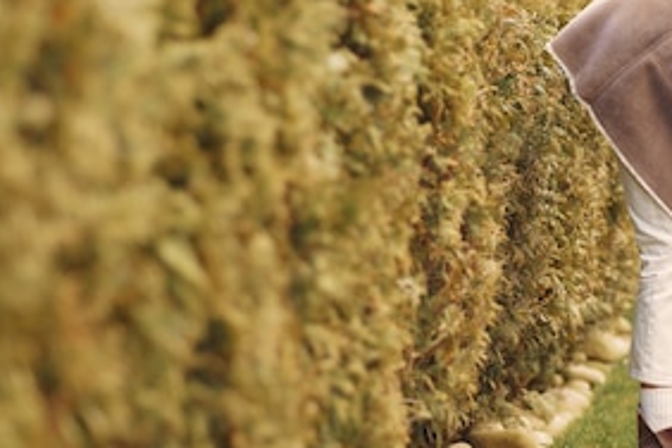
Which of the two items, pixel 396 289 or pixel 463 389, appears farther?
pixel 463 389

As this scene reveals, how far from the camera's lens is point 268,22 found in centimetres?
321

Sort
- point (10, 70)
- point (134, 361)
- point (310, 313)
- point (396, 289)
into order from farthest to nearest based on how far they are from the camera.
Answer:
point (396, 289) > point (310, 313) > point (134, 361) > point (10, 70)

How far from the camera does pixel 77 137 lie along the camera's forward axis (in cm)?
242

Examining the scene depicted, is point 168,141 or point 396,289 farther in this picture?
point 396,289

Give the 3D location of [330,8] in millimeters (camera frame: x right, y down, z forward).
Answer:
(-12, -431, 3465)

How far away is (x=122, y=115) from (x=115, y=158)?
7cm

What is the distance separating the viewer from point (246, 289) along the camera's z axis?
314cm

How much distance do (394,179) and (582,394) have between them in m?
2.93

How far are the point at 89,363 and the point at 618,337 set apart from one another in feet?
20.0

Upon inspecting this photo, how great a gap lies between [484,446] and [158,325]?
10.6ft

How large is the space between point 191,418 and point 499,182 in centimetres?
267

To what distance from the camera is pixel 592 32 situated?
16.6 feet

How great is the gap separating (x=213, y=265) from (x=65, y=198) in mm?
591

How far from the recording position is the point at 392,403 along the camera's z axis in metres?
4.14

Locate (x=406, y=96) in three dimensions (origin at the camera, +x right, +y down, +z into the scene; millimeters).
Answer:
(173, -314, 4257)

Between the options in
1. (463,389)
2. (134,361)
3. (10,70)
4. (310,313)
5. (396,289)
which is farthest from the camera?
(463,389)

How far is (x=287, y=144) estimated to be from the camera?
3.31m

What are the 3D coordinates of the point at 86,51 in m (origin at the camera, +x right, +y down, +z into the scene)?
(-0.35, -0.24, 2.45)

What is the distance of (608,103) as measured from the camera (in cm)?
495

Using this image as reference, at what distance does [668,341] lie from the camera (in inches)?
194

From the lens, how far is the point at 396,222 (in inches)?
166

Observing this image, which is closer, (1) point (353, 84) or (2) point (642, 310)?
(1) point (353, 84)
